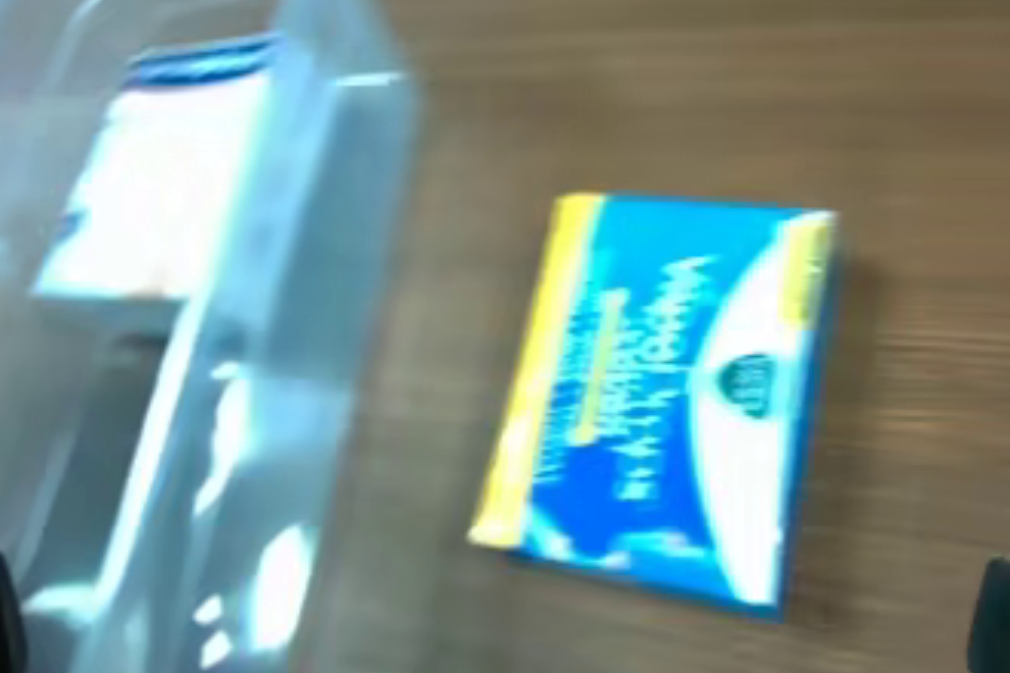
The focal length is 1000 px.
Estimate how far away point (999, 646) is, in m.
0.091
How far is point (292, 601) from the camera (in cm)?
31.4
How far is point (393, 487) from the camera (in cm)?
32.0
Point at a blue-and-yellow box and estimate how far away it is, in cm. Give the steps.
Position in the image: (644, 475)
Edges: (625, 577), (682, 199)
Apparent span = √((682 - 625)² + (577 - 199)²) = 382 px
True span ≈ 11.0 cm
Distance from the camera = focal length · true span / apparent span = 1000 · 11.0 / 382 = 28.8 cm
